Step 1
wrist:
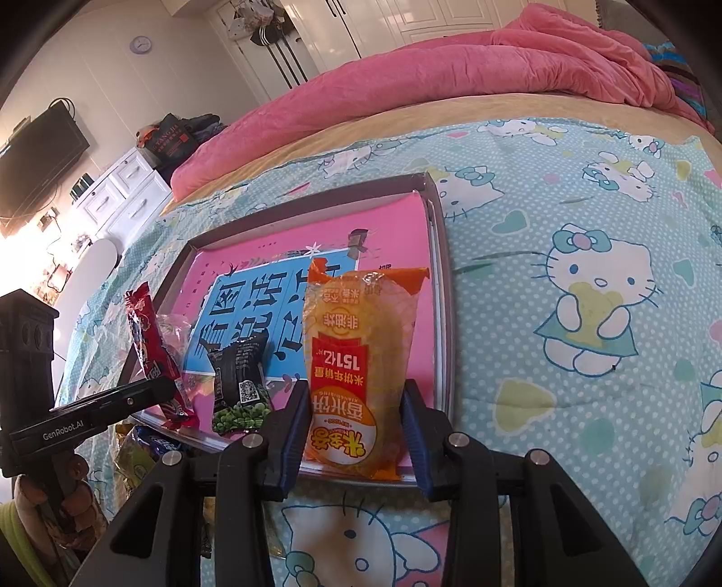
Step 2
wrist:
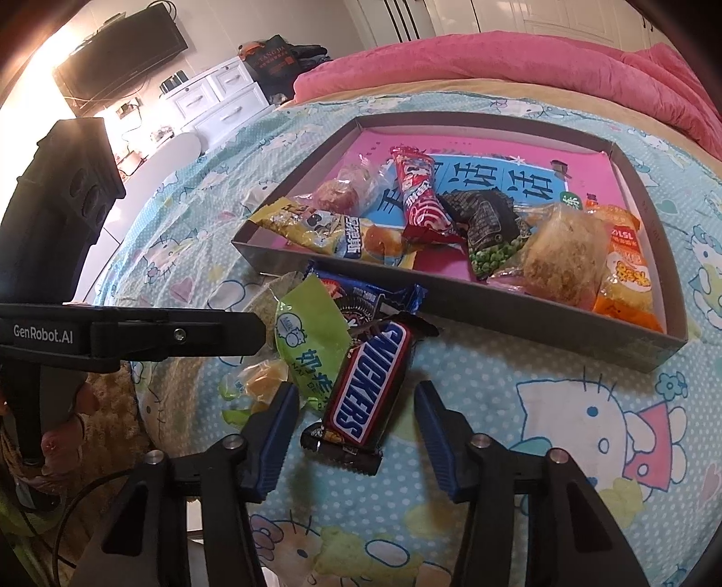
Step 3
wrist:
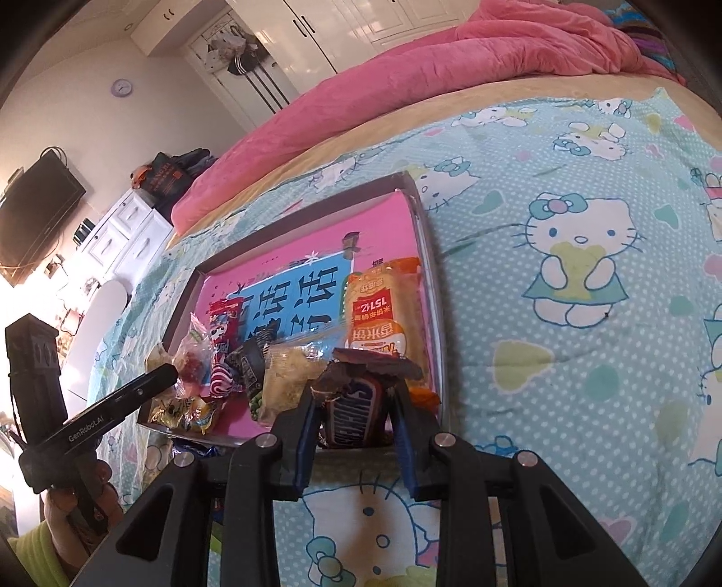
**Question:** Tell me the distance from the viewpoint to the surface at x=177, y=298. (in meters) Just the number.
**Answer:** 0.393

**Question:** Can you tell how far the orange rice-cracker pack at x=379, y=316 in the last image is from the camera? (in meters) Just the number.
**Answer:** 0.154

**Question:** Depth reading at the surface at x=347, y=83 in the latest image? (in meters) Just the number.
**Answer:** 0.451

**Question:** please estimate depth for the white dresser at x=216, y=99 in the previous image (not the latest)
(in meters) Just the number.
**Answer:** 0.966

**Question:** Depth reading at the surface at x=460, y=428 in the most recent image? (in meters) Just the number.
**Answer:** 0.128

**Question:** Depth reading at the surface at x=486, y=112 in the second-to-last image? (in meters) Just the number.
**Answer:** 0.276

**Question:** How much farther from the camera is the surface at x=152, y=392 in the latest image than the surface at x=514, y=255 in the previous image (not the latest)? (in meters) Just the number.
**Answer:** 0.037

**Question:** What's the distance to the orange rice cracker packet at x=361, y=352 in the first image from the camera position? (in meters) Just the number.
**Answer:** 0.099

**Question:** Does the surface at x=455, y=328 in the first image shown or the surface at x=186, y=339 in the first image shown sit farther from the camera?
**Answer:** surface at x=186, y=339 in the first image shown

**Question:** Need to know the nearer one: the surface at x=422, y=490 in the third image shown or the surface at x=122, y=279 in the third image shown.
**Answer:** surface at x=422, y=490 in the third image shown

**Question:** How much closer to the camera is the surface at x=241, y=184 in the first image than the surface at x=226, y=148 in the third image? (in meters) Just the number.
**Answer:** 1.922

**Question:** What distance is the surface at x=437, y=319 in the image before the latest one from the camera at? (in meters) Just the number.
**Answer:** 0.151

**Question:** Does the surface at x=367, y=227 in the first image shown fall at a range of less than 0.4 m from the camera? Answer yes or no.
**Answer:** Yes.

